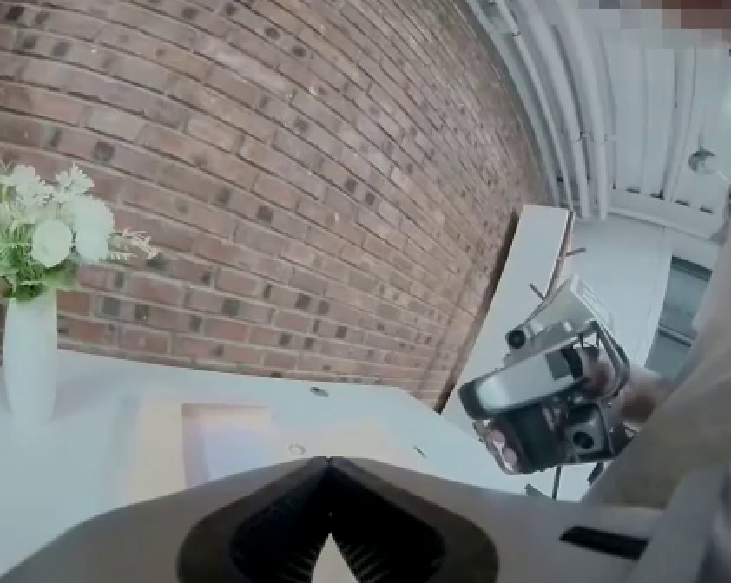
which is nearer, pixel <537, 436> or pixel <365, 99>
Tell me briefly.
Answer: Pixel <537, 436> is closer to the camera.
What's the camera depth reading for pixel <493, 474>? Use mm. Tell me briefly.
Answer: 584mm or so.
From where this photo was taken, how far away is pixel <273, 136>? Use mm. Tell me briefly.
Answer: I'd say 558mm.
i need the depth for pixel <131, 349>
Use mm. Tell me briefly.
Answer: The camera is 431mm from pixel <131, 349>.
